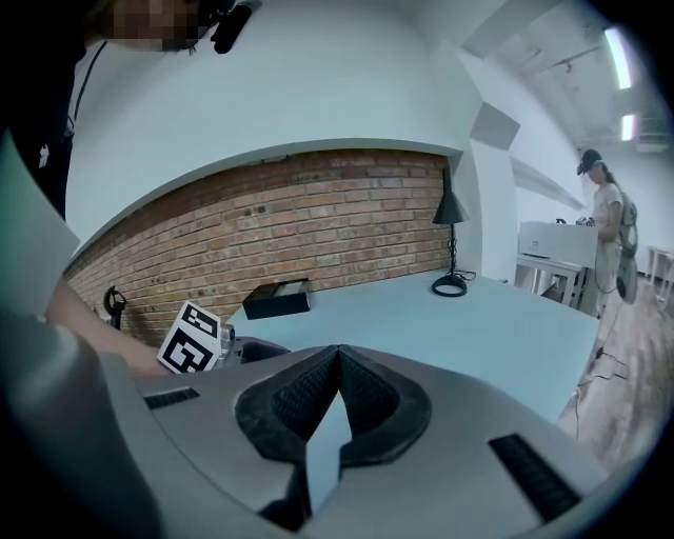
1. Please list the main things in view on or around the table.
Desk lamp, black box, patterned marker, gripper, person
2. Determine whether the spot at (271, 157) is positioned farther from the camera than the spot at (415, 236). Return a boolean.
false
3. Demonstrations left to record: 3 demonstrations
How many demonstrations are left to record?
3 demonstrations
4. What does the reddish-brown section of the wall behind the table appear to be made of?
Brick
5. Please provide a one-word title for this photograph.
Workspace
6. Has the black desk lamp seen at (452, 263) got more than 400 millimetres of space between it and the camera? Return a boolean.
true
